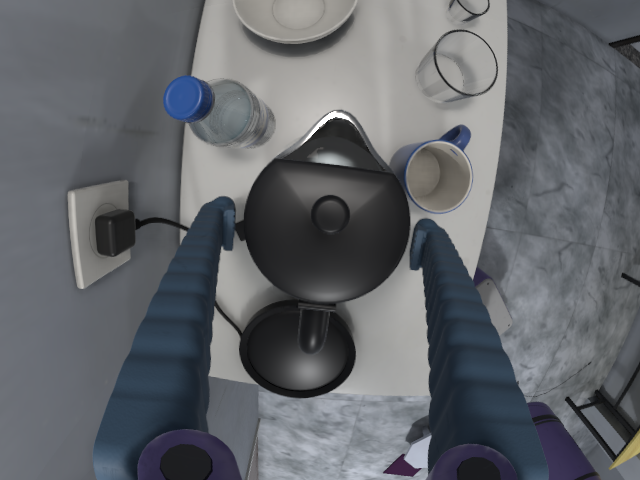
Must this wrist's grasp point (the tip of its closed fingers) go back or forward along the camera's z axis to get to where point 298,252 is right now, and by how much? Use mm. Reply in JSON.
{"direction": "back", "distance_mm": 93}

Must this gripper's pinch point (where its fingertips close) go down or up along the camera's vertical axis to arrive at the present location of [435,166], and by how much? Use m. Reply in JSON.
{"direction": "up", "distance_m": 0.088}

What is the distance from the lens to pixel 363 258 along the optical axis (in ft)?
0.695

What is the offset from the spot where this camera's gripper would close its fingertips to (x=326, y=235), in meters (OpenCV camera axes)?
(0.000, 0.007, -0.097)

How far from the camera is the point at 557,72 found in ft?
3.405

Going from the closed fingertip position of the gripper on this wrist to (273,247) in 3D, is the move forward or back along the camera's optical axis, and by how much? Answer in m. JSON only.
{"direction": "back", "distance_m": 0.092}

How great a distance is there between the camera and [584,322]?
1.403 metres

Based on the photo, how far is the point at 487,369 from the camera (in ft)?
0.263

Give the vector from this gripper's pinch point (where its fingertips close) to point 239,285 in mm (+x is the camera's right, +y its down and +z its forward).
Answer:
(-123, 77, 140)

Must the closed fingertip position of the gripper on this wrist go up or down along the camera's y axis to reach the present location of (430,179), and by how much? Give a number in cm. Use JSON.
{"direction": "up", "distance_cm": 7.1}

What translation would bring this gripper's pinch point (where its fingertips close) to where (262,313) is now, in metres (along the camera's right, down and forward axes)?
(-0.086, 0.115, 0.127)

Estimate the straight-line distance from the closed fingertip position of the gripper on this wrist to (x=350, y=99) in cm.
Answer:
18.9

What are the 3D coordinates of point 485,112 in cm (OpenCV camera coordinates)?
(23.5, -18.1, 37.1)

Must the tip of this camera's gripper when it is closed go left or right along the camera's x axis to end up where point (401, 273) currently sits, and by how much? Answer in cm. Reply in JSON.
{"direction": "right", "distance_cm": 11.4}

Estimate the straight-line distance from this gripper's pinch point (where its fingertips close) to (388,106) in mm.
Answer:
199

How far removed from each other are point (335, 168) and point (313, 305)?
0.101 m

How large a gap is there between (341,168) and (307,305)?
102 millimetres

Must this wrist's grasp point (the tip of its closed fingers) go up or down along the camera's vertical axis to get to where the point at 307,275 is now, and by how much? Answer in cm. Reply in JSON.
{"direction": "down", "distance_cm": 3.5}

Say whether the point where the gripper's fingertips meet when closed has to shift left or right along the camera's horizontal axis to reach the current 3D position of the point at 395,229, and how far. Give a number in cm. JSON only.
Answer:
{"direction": "right", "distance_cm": 4.8}

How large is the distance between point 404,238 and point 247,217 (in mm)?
110
